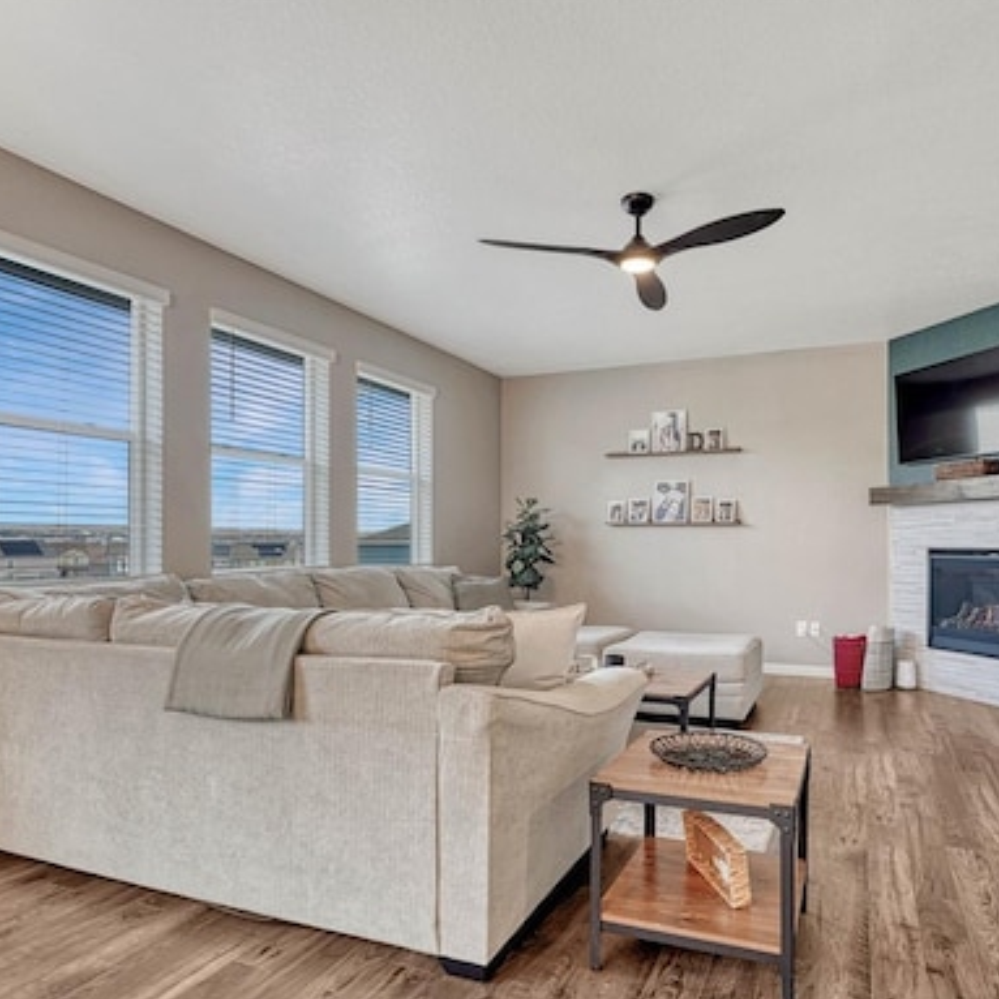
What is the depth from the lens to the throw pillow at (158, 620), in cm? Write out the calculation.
Edge pixels: (118, 599), (206, 609)
Physical size parallel to the image plane: about 27.6 cm
Apparent size = sqrt((206 - 118)^2 + (609 - 599)^2) = 89 px
Focal length: about 700 px
Depth = focal length * physical size / apparent size = 700 * 27.6 / 89 = 217.1 cm
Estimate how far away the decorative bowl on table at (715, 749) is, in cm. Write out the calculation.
Edge pixels: (649, 747), (766, 754)
Physical size parallel to the image plane: about 32.6 cm
Apparent size = sqrt((766 - 649)^2 + (754 - 747)^2) = 117 px
Depth = focal length * physical size / apparent size = 700 * 32.6 / 117 = 195.0 cm
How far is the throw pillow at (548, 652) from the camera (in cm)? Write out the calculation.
Edge pixels: (507, 613), (586, 613)
Physical size parallel to the image plane: about 22.4 cm
Apparent size = 586 - 507 = 79 px
Depth = focal length * physical size / apparent size = 700 * 22.4 / 79 = 198.5 cm
